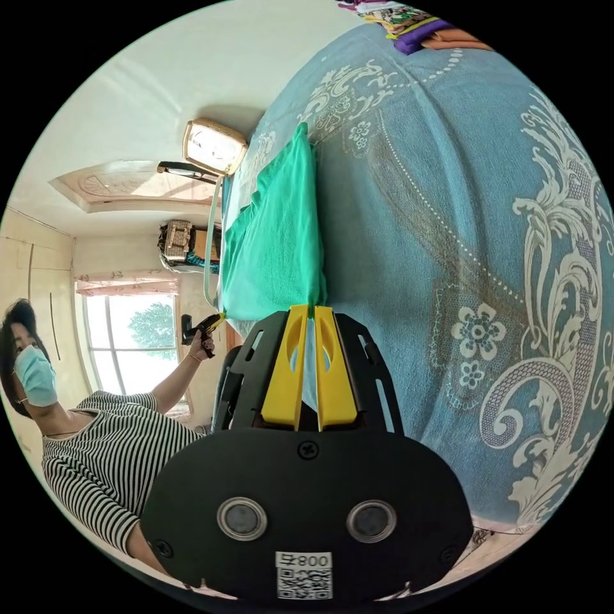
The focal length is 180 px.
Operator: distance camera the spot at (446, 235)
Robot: Relative to the camera, the spot at (446, 235) sits at a depth of 4.1 inches.
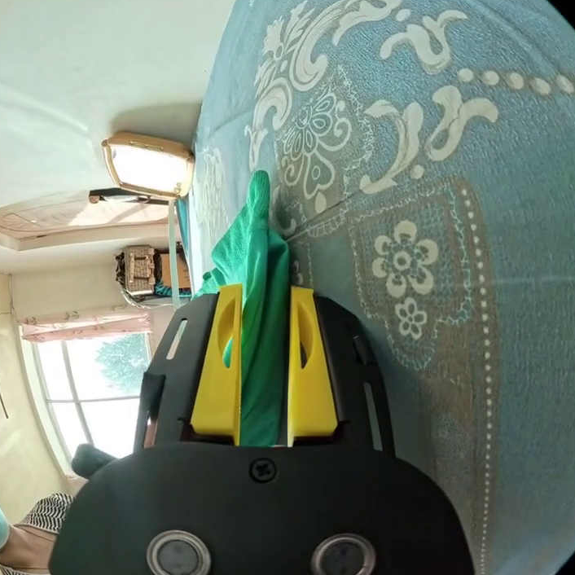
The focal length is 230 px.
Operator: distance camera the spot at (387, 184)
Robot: Relative to the camera, the spot at (387, 184) sits at a depth of 4.2 inches.
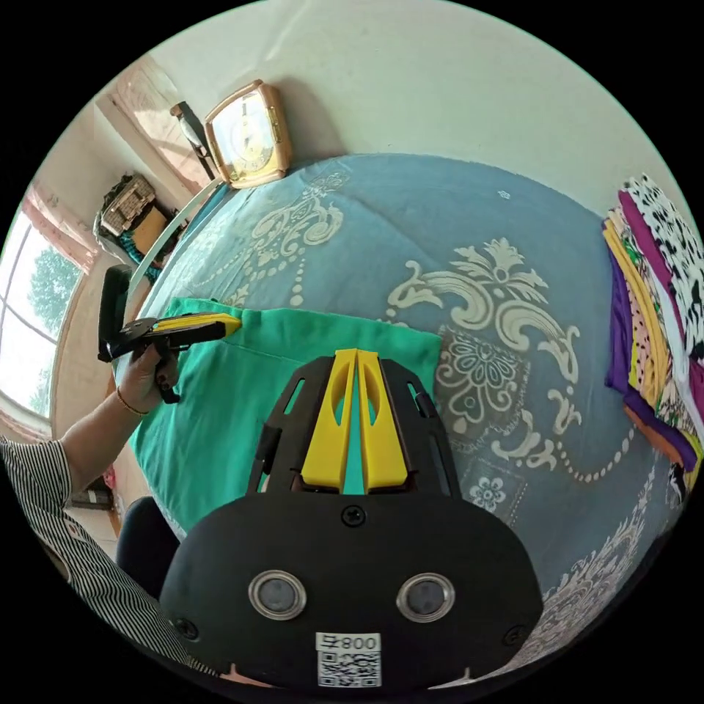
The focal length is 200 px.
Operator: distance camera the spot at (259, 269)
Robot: Relative to the camera, the spot at (259, 269) sits at a depth of 13.2 inches.
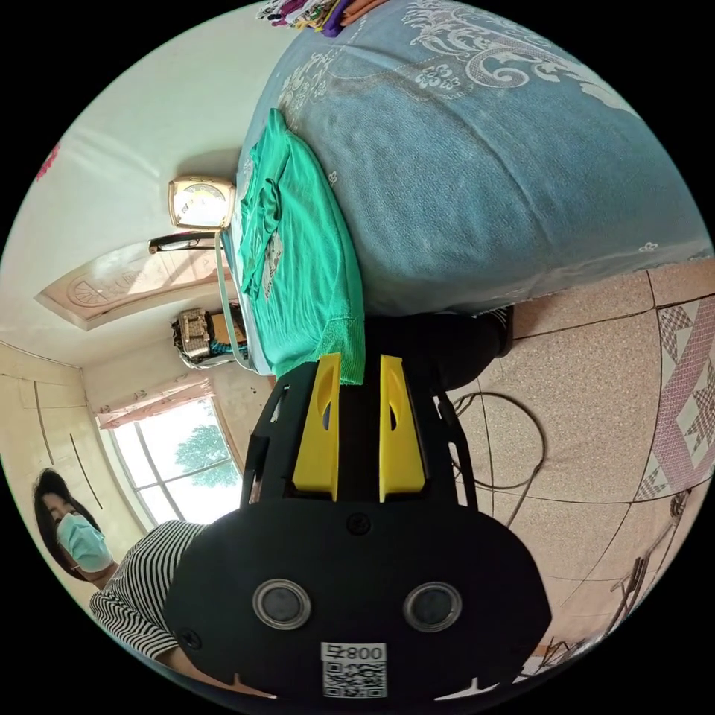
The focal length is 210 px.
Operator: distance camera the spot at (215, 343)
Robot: Relative to the camera, the spot at (215, 343) sits at a depth of 81.8 inches.
